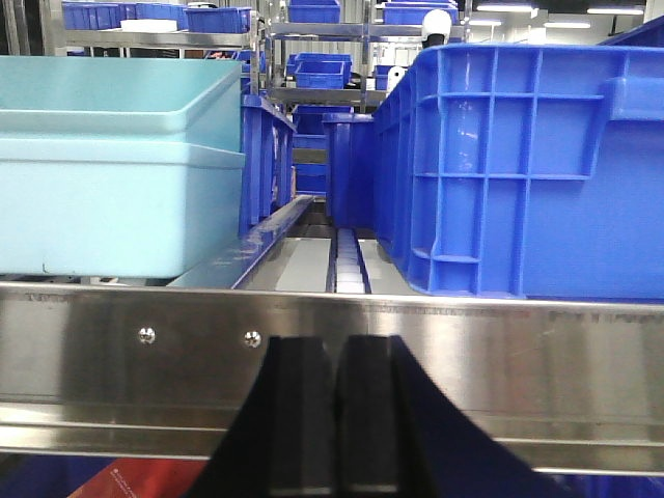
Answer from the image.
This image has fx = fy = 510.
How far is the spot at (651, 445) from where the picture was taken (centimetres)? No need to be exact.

28 centimetres.

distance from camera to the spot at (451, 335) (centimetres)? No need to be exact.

27 centimetres.

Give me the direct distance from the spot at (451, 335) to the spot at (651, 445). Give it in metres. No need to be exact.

0.12 metres.

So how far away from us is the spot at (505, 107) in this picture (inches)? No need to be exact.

13 inches.

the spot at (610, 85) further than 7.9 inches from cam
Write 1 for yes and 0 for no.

1

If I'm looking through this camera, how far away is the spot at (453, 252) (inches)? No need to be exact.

13 inches.

